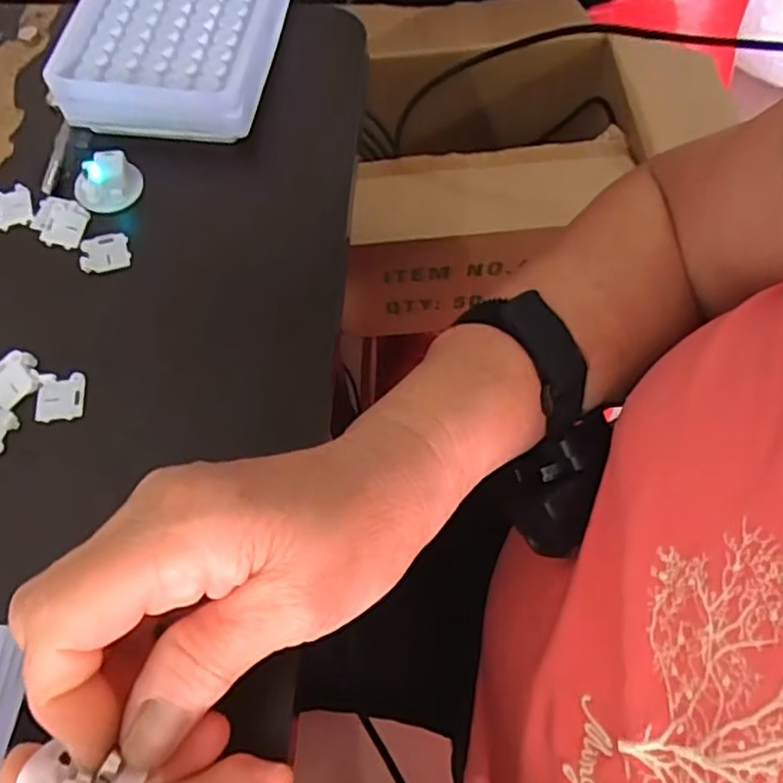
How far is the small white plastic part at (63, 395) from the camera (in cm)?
29.6
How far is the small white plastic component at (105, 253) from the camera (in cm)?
32.7
